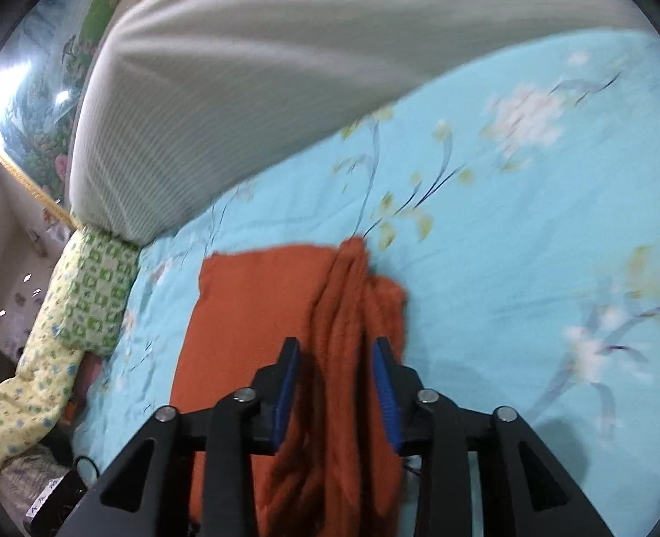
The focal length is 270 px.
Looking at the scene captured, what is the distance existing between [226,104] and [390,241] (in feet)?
0.841

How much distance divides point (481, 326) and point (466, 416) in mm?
62

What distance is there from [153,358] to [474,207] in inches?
18.11

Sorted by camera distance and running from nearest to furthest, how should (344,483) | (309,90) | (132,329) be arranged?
(344,483), (309,90), (132,329)

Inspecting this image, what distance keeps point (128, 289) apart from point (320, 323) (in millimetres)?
687

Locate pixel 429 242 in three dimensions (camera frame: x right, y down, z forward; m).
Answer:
(0.062, -0.016, 0.160)

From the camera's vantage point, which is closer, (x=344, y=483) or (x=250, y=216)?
(x=344, y=483)

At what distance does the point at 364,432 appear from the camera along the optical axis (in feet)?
0.362

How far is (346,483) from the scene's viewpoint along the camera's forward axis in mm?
89

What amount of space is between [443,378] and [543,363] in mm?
53

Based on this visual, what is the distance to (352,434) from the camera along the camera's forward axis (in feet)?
0.344

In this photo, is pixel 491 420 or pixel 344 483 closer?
pixel 491 420

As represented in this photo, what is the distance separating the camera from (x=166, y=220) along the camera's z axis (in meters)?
0.469

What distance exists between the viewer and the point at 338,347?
12.7 centimetres

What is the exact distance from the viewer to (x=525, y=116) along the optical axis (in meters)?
0.138

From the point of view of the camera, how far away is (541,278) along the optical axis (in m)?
0.105

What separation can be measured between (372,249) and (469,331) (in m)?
0.092

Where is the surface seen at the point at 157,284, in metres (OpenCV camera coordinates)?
(-0.329, 0.029, 0.438)

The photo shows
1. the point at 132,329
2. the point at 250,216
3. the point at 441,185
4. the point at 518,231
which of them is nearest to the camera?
the point at 518,231

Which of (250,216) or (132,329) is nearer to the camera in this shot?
(250,216)

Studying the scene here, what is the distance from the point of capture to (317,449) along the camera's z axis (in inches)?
4.19

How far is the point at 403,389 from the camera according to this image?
8.3cm

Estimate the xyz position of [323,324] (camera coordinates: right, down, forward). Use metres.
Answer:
(-0.003, 0.028, 0.135)
